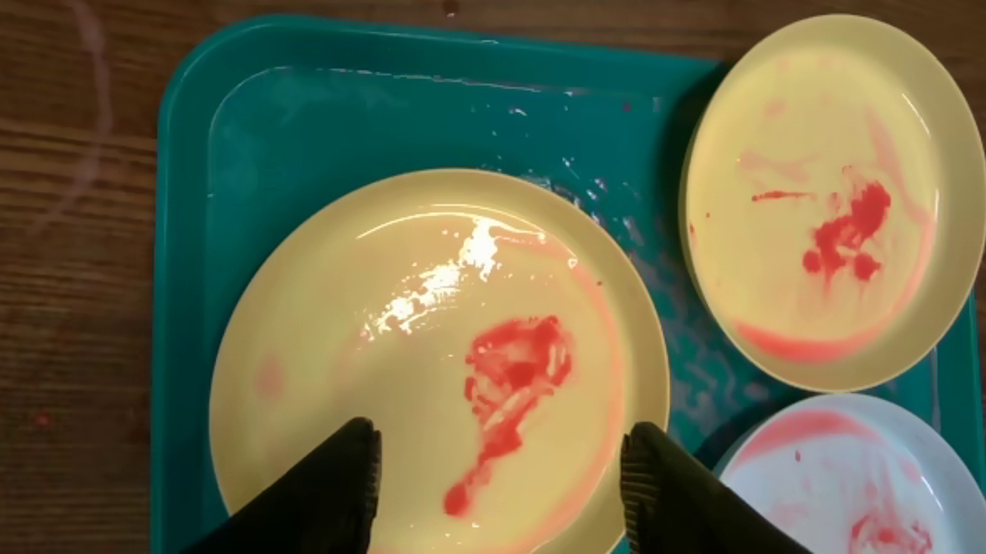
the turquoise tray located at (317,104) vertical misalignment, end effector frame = 2.9 centimeters up
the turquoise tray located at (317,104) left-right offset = 7.7 centimeters left
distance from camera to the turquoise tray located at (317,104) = 22.7 centimeters
